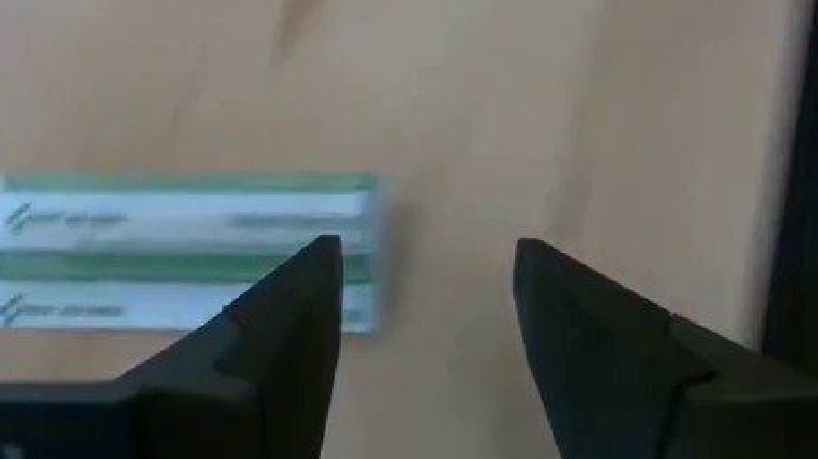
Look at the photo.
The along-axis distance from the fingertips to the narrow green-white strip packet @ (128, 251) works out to 1.8 centimetres.
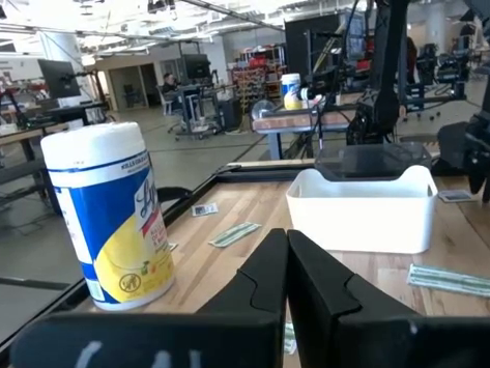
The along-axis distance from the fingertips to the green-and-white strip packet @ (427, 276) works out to 23.1 centimetres.
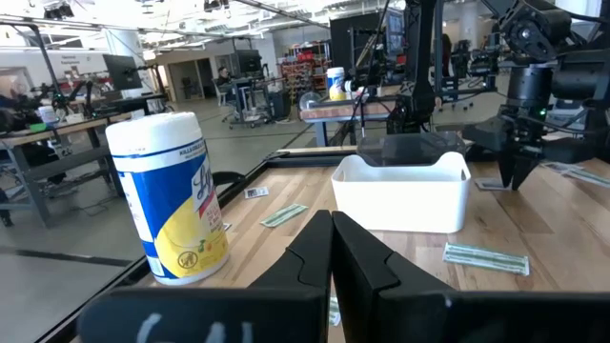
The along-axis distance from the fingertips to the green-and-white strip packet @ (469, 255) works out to 22.4 centimetres.
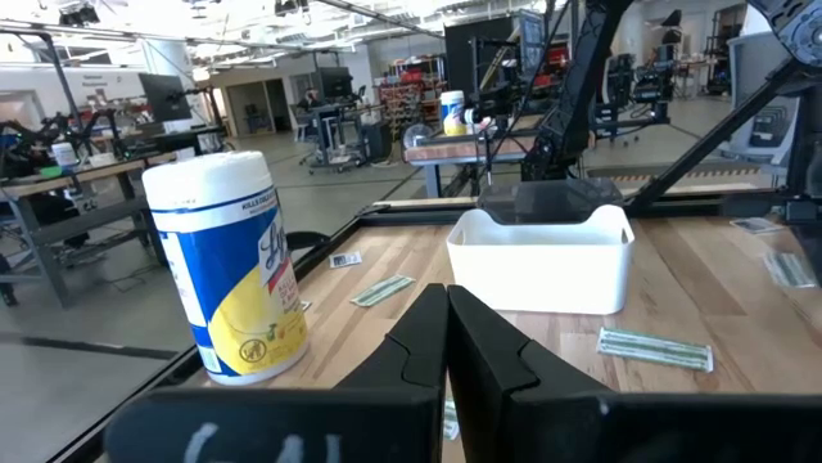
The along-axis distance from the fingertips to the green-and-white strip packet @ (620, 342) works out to 23.0 centimetres.
